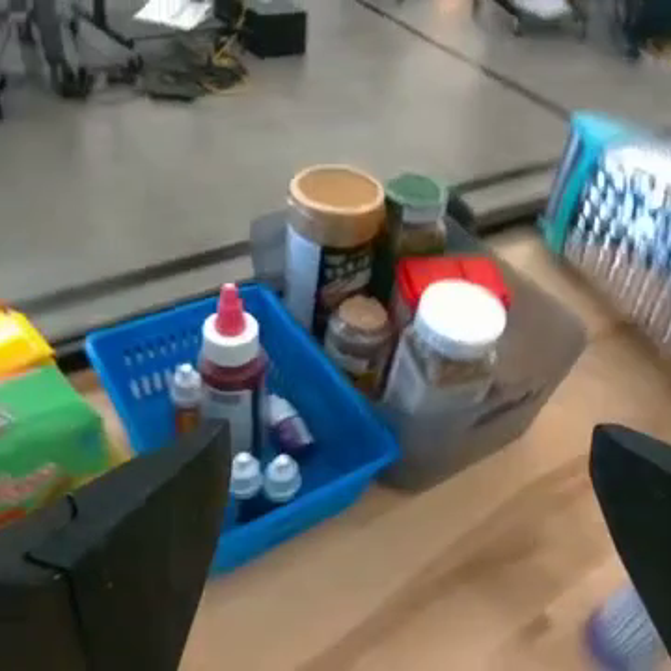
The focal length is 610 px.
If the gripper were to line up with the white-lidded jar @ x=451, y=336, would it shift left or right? Right.
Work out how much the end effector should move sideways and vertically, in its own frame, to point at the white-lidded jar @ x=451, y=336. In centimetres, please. 3.4 cm right, 4.3 cm down.
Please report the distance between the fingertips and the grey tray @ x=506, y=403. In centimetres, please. About 23.6 cm.
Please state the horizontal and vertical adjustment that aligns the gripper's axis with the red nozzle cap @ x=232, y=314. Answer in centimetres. 7.1 cm left, 3.0 cm down.
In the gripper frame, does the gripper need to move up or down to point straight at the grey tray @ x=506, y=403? Down.
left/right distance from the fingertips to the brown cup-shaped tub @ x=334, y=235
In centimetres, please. 2.6 cm left.
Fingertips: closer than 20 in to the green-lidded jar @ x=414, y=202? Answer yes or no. Yes.
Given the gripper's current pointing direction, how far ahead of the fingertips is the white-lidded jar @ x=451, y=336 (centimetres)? About 18.0 cm.
